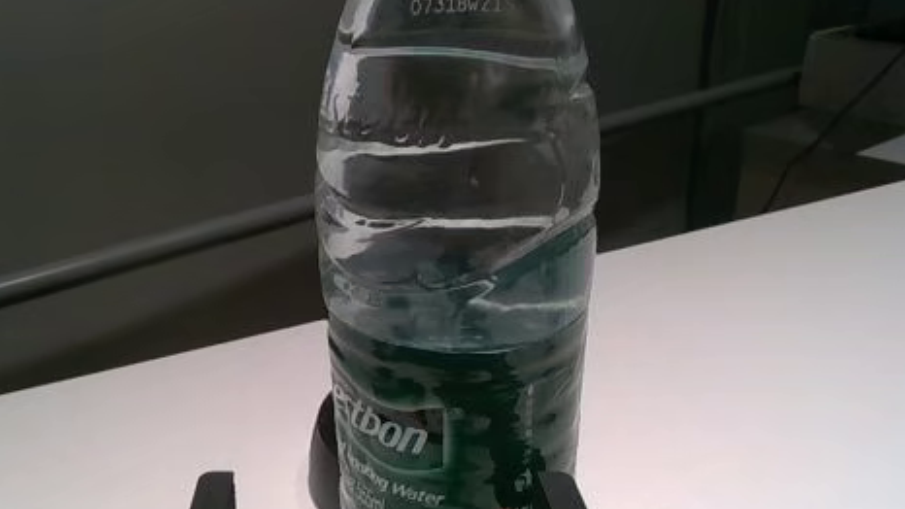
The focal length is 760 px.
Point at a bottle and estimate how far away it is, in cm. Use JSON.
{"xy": [457, 138], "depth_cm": 14.3}
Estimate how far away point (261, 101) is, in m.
0.86
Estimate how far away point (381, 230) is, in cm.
15.3
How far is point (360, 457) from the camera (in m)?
0.19
